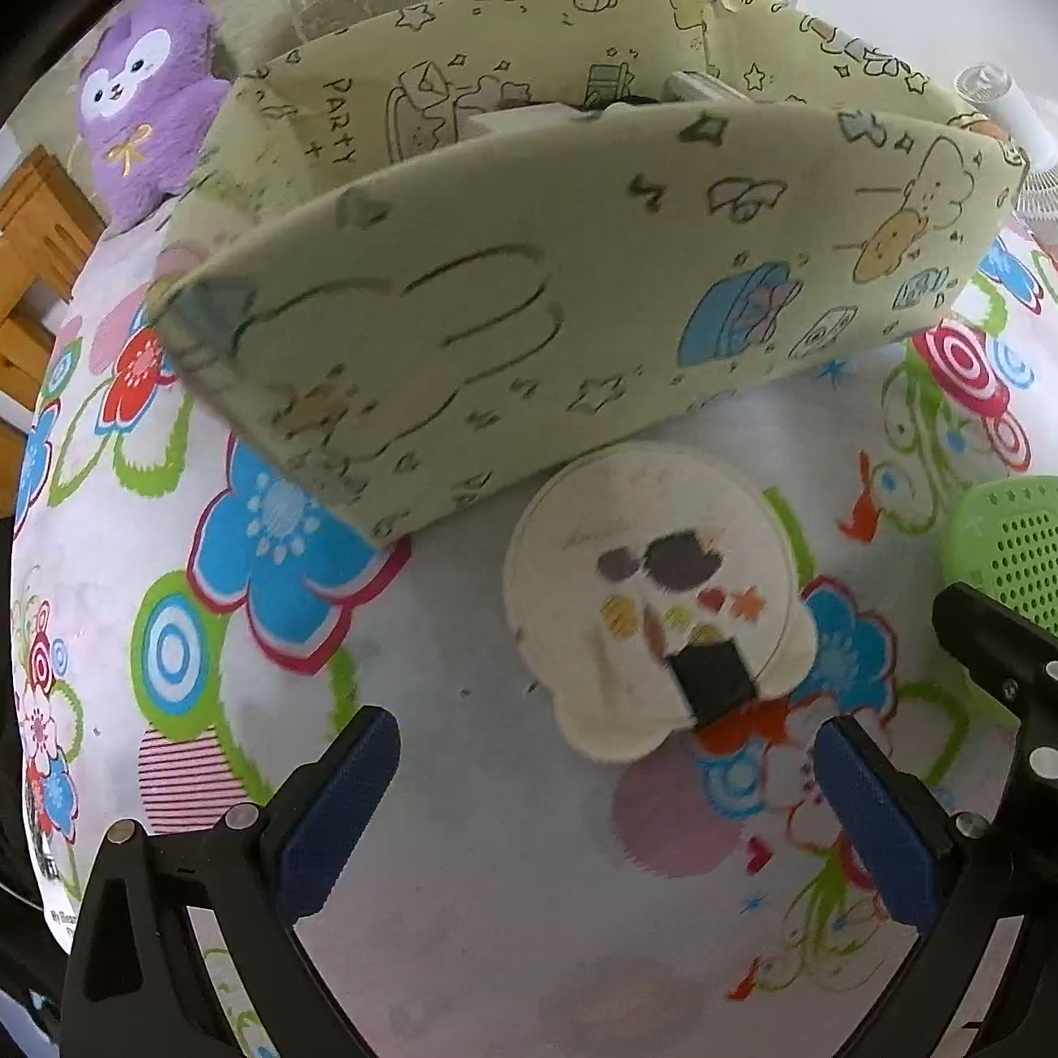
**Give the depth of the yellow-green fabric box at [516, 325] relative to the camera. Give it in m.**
0.069 m

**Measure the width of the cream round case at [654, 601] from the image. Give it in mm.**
71 mm

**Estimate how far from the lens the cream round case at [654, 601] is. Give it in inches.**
4.5 in

